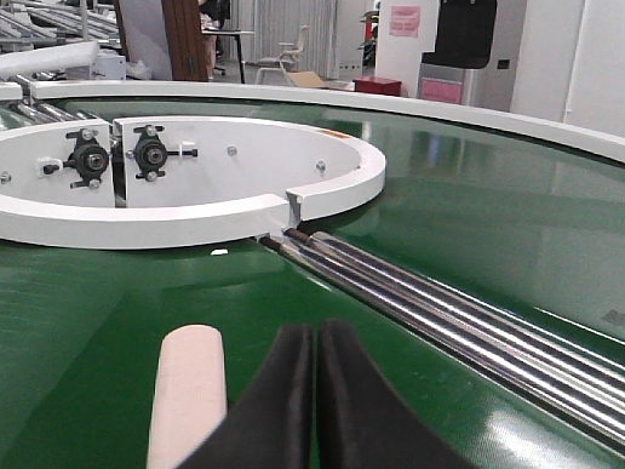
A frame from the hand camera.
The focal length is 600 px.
For this image, determine the depth of the spot at (619,9). (Unit: inches)

roughly 125.8 in

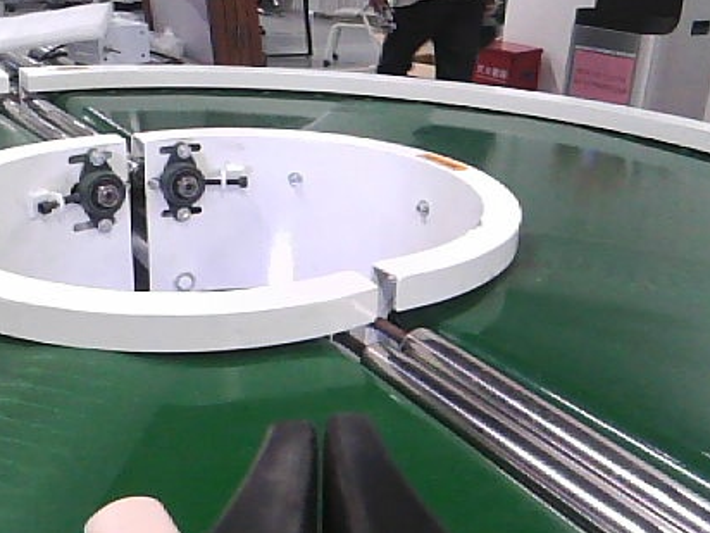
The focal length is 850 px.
For this image, determine the depth of the spot at (295,90). (Unit: inches)

roughly 66.2 in

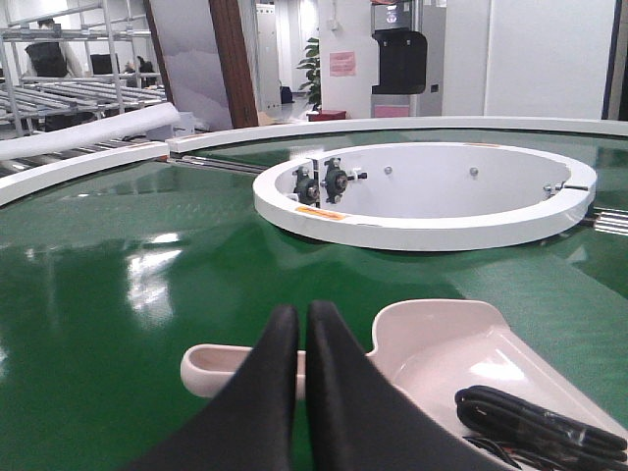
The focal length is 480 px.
For this image, determine the depth of the spot at (513,130). (Unit: inches)

roughly 61.0 in

